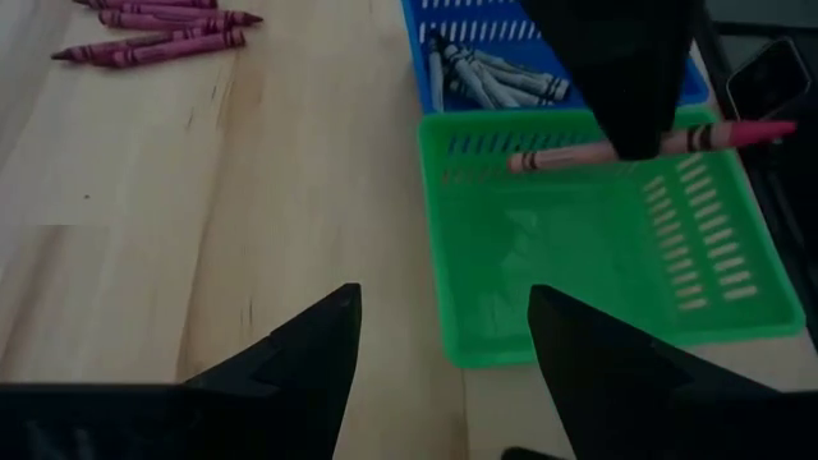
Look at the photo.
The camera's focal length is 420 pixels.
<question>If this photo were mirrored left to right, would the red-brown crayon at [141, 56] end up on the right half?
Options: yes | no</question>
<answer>yes</answer>
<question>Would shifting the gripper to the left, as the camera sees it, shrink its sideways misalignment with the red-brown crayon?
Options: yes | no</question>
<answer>yes</answer>
